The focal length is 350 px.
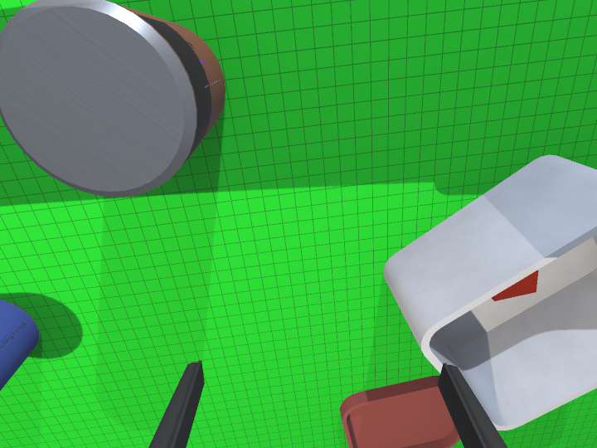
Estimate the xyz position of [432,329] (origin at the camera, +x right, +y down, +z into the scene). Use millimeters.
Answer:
(86, 68, 226)

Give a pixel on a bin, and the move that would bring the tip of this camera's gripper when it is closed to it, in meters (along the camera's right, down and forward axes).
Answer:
(488, 256), offset (0.119, -0.030, 0.111)

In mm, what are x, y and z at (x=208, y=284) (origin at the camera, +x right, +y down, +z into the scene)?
(-77, 52, 300)

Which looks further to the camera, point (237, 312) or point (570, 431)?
point (570, 431)

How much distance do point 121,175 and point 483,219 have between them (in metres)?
0.242

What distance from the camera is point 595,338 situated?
28.2 centimetres

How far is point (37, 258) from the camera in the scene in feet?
0.911

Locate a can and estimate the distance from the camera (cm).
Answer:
(106,94), 13.0 cm

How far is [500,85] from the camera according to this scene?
0.246 meters

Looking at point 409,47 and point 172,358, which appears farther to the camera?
point 172,358

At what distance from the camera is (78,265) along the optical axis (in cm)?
28.3

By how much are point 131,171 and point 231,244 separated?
0.484ft

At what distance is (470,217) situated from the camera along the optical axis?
0.272m

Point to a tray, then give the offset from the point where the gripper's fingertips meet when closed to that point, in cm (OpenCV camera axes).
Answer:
[399,416], offset (10.4, 16.2, 26.7)

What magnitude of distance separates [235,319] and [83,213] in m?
0.152

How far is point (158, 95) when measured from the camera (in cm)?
13.2

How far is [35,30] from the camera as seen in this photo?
120 millimetres

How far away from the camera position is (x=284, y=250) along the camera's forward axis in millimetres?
291

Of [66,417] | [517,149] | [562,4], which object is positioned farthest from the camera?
[66,417]

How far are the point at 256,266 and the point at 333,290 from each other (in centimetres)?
7.3
